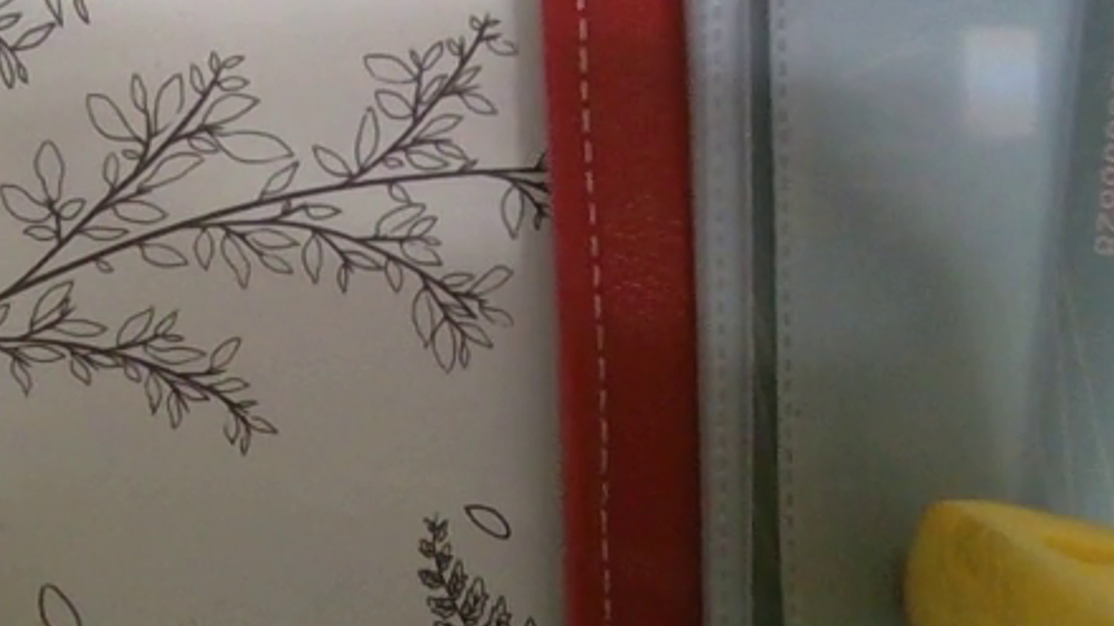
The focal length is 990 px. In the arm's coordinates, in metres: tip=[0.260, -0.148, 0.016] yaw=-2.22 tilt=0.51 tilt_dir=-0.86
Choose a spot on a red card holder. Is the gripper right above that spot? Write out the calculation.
Red card holder: pixel (616, 343)
Where the gripper would land: (433, 535)
Gap right in the image ≈ 0.017 m
Gap up in the image ≈ 0.018 m
Image right, in the arm's axes = (cos(yaw), sin(yaw)) = (cos(-2.22), sin(-2.22)) = (-0.605, -0.797)
Image up, in the arm's axes = (-sin(yaw), cos(yaw)) = (0.797, -0.605)
Move = gap right × image right + gap up × image up = 0.017 × (-0.605, -0.797) + 0.018 × (0.797, -0.605) = (0.004, -0.024) m
Goal = tip + move = (0.260, -0.148) + (0.004, -0.024) = (0.264, -0.172) m
Distance to move = √(0.004² + (-0.024)²) = 0.024 m
Lined up (within 0.02 m)? 0.024 ≥ 0.02, so no
